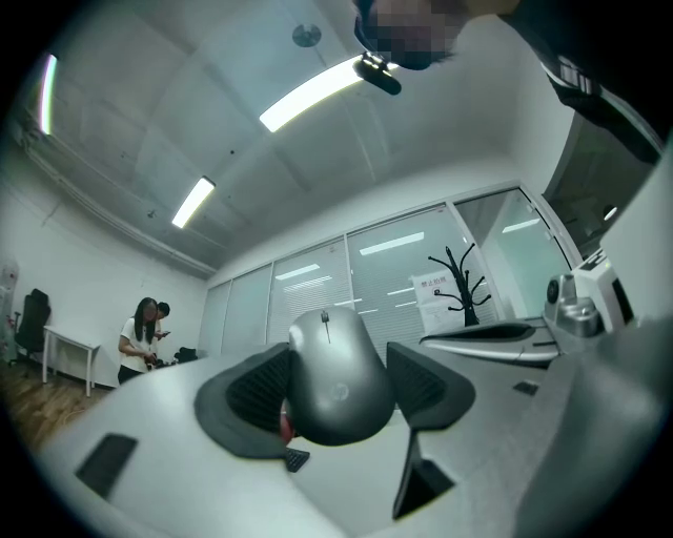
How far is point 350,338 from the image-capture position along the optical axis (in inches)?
3.76

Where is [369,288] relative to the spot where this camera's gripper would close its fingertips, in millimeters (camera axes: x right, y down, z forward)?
(272, 128, 1203)

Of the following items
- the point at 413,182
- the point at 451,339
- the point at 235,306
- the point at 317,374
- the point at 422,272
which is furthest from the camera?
the point at 235,306

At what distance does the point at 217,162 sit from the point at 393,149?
254.1 cm

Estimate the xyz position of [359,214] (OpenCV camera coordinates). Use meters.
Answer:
(0.247, -0.572, 1.670)

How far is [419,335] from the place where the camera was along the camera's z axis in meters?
1.000

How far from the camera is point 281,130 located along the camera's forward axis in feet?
5.107

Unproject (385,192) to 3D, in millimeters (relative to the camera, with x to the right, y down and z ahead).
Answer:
(546, -832, 1630)

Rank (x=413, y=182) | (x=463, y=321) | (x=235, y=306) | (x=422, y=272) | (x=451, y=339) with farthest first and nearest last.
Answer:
1. (x=235, y=306)
2. (x=413, y=182)
3. (x=422, y=272)
4. (x=463, y=321)
5. (x=451, y=339)

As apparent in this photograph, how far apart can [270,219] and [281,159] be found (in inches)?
39.00

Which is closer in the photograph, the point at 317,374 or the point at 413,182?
the point at 317,374

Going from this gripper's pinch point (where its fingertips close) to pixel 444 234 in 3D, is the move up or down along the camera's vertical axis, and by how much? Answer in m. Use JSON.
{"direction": "up", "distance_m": 0.328}

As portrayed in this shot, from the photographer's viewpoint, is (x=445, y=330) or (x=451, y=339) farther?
(x=445, y=330)

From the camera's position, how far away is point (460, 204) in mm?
1240

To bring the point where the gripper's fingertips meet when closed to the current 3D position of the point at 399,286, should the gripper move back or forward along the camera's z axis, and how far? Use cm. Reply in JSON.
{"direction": "forward", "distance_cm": 109.5}

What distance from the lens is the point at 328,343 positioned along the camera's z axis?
93 millimetres

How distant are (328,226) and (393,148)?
1.453 m

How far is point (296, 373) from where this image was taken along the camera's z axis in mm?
82

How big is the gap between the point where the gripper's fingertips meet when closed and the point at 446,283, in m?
1.226

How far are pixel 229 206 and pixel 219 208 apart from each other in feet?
0.764

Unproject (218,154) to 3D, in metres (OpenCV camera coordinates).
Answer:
(-1.677, -1.595, 1.648)

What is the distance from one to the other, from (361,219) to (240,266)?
81.57 inches

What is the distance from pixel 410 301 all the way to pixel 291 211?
203.2 cm

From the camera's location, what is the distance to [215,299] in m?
2.462

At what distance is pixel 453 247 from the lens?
3.633 ft

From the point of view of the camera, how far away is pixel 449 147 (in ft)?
4.809

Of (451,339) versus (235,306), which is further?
(235,306)
